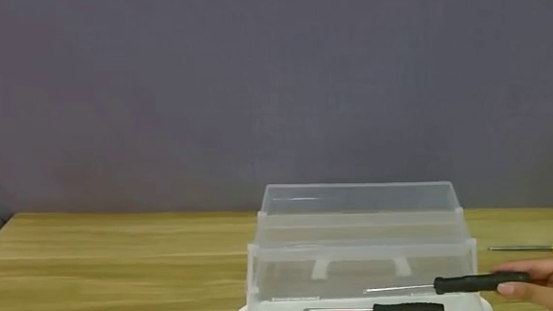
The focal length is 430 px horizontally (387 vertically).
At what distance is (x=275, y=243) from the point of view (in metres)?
0.506

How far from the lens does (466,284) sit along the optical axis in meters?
0.352

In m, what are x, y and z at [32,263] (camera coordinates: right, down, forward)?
(-0.310, 0.161, 0.648)

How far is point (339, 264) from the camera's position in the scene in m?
0.562

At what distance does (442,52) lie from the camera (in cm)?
48.0

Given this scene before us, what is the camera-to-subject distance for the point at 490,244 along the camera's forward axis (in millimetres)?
561

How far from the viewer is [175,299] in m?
0.555

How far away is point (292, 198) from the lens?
0.529 meters

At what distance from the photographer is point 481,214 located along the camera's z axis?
0.611 meters

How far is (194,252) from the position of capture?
2.072 ft
